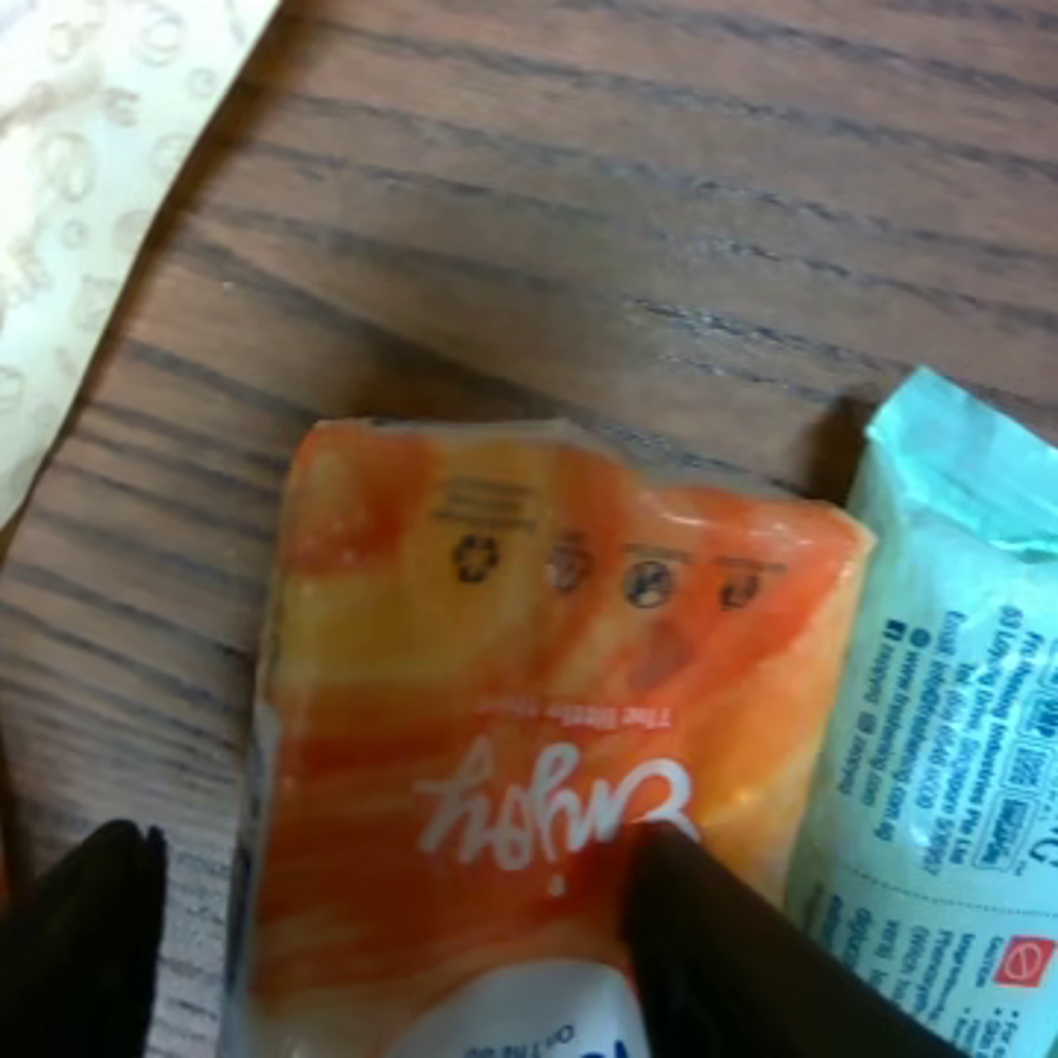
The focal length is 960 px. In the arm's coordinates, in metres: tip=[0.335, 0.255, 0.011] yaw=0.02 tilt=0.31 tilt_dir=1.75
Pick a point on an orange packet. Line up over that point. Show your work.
Orange packet: at (551, 656)
Going straight down, the gripper lands at: (400, 875)
Offset right in the picture ≈ 0.013 m
Offset up in the picture ≈ 0.025 m
Picture right, in the arm's axes = (cos(yaw), sin(yaw)) = (cos(0.02), sin(0.02)) = (1.000, 0.020)
Picture up, in the arm's axes = (-sin(yaw), cos(yaw)) = (-0.020, 1.000)
Move = offset right × picture right + offset up × picture up = 0.013 × (1.000, 0.020) + 0.025 × (-0.020, 1.000) = (0.012, 0.025) m
New position = tip + move = (0.335, 0.255) + (0.012, 0.025) = (0.347, 0.280) m
Distance to move = √(0.012² + 0.025²) = 0.028 m
Lined up before moving (within 0.02 m)? 0.028 ≥ 0.02, so no
